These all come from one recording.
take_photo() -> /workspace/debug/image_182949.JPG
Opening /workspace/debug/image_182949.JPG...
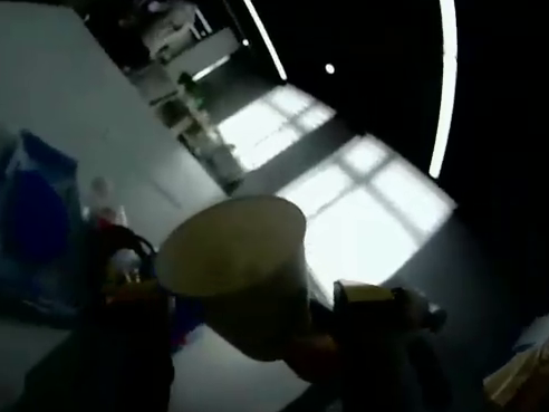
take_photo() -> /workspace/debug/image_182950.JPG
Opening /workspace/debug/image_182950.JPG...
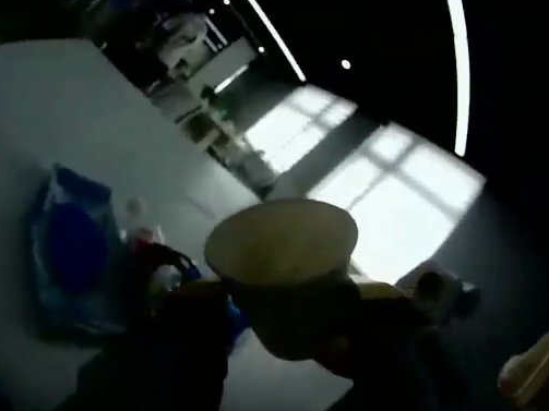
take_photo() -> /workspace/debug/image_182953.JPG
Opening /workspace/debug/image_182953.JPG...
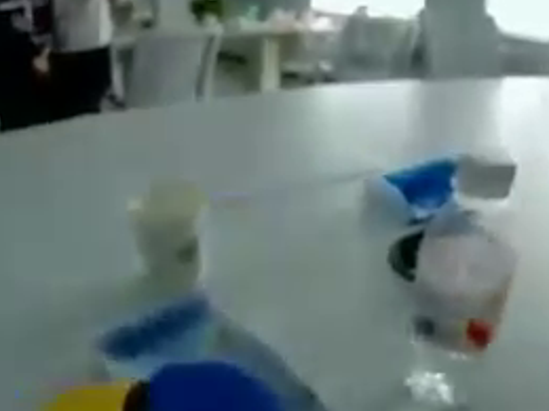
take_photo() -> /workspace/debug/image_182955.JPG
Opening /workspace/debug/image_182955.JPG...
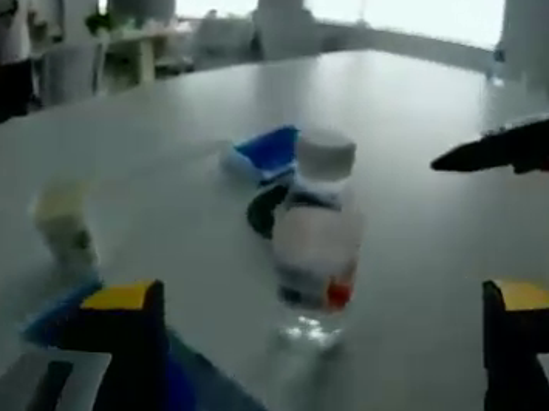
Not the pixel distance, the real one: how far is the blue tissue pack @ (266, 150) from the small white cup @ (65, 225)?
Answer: 0.32 m
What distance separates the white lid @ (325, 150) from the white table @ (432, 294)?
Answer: 0.21 m
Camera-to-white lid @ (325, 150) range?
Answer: 0.16 m
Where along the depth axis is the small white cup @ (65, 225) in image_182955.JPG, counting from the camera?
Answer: 0.26 m
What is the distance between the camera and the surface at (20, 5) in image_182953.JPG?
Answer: 2.46 m
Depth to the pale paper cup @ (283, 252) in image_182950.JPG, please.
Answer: 0.09 m
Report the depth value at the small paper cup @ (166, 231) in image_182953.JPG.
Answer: 0.36 m
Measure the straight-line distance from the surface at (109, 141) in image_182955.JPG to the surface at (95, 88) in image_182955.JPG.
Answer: 1.19 m
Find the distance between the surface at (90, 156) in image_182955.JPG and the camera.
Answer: 0.53 m
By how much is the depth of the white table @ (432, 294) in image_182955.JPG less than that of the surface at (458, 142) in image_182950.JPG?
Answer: 1.50 m
